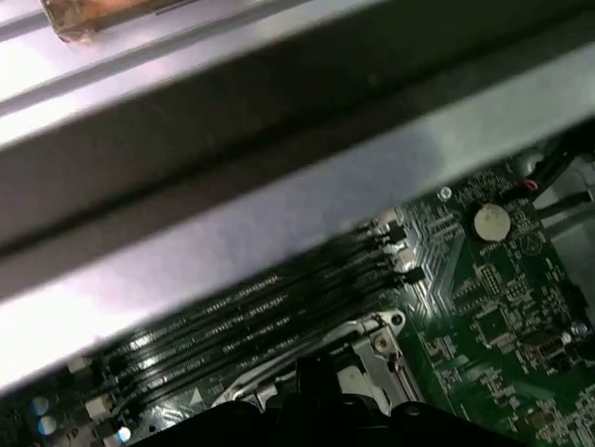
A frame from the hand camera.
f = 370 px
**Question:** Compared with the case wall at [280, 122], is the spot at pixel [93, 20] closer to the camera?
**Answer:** No

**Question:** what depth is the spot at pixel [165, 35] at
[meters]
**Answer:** 0.207 meters

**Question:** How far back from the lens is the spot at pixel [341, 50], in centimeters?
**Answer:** 3.4 centimeters

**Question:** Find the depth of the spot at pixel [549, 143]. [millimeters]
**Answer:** 218 millimeters

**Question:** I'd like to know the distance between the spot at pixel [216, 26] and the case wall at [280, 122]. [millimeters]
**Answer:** 211 millimeters

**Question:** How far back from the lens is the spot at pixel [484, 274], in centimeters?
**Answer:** 19.1 centimeters

